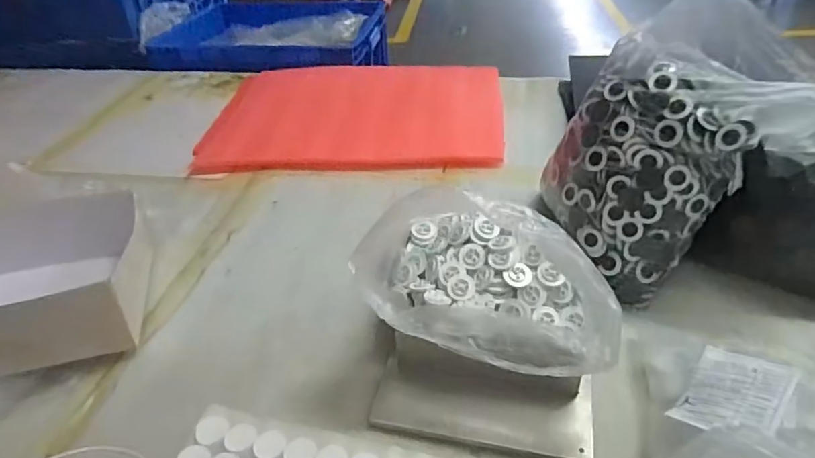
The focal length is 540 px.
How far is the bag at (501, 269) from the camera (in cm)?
49.9
